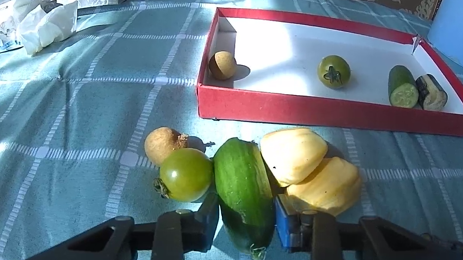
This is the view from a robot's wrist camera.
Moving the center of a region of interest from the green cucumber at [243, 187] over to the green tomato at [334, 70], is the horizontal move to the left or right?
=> right
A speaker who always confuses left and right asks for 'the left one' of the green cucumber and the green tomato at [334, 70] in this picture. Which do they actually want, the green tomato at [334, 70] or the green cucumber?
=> the green tomato
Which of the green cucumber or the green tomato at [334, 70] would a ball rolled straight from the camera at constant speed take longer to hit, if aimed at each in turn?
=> the green tomato
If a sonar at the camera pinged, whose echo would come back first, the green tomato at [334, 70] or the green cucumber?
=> the green cucumber
